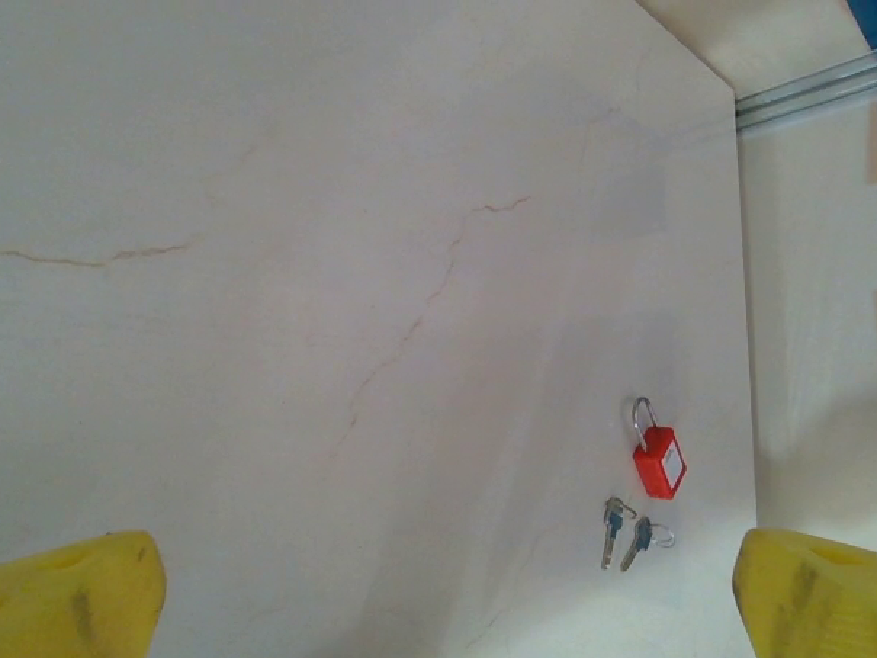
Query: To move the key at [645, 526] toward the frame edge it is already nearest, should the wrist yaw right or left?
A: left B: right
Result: A
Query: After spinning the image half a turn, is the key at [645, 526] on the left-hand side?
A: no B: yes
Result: B
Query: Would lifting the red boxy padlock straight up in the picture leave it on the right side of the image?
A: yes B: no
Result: A
